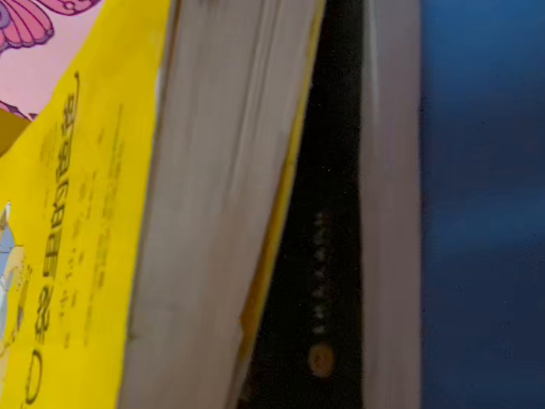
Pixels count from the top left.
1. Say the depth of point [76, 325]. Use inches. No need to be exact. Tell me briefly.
The z-distance from the camera to point [76, 325] is 3 inches.
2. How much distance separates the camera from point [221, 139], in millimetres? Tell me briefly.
Point [221, 139] sits 83 millimetres from the camera.
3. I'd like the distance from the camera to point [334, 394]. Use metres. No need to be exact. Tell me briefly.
Measured from the camera, point [334, 394] is 0.11 metres away.
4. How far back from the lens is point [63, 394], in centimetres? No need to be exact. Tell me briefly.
Measured from the camera, point [63, 394] is 9 centimetres away.
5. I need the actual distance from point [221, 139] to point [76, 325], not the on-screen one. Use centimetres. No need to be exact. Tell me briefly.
Going straight from point [221, 139] to point [76, 325] covers 4 centimetres.
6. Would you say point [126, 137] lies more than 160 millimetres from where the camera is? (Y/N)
N
